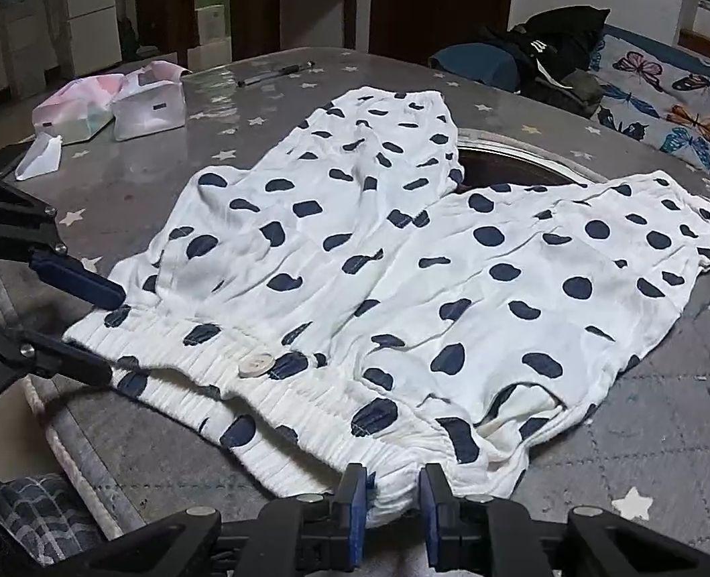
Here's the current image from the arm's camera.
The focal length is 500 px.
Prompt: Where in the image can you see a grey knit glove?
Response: grey knit glove not visible

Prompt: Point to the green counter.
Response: not in frame

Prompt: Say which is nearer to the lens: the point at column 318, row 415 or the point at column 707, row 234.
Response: point at column 318, row 415

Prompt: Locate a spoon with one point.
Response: not in this picture

